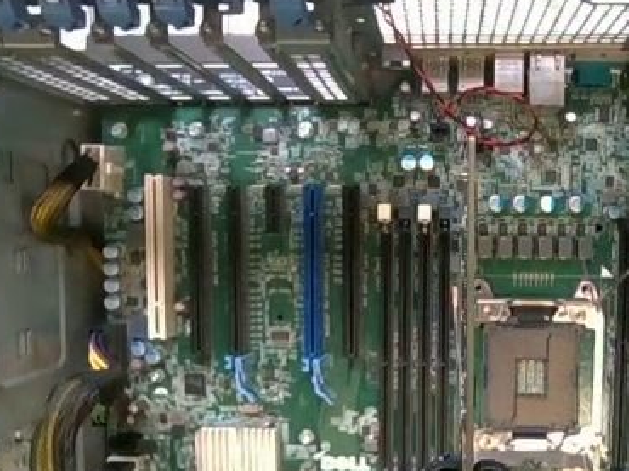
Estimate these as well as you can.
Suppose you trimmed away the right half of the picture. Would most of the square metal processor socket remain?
no

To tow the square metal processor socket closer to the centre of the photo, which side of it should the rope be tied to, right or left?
left

